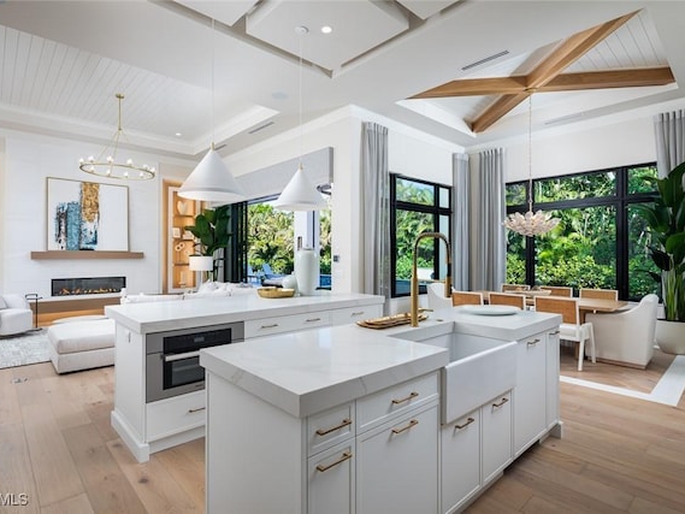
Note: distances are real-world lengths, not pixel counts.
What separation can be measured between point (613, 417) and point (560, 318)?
3.50 feet

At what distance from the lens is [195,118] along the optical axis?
20.0ft

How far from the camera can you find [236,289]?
205 inches

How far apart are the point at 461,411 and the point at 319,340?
0.68m

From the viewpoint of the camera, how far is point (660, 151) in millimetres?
5071

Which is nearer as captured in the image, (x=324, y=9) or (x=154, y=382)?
(x=154, y=382)

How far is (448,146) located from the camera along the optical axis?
665cm

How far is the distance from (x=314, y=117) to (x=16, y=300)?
5132mm

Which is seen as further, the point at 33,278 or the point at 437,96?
the point at 33,278

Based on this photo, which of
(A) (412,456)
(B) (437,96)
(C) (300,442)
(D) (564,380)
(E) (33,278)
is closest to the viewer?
(C) (300,442)

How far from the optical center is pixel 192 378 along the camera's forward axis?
97.9 inches

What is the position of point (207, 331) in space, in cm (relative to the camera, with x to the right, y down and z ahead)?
(-87, 48, 249)

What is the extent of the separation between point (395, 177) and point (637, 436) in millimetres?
3962

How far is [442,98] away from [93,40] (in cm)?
407

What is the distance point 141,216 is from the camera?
7382 millimetres

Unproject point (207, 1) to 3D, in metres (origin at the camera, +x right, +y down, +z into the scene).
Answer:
(-0.98, -1.85, 2.80)

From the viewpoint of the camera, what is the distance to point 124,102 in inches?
214

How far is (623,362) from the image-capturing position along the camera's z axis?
428cm

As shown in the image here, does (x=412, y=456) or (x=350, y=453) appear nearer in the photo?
(x=350, y=453)

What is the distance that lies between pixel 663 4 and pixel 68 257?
8176 millimetres

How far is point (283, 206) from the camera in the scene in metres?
3.40

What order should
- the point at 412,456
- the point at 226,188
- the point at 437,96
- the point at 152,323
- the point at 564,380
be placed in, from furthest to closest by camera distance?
the point at 437,96 → the point at 564,380 → the point at 226,188 → the point at 152,323 → the point at 412,456

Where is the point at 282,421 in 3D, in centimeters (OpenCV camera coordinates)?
(-18, 50, 117)
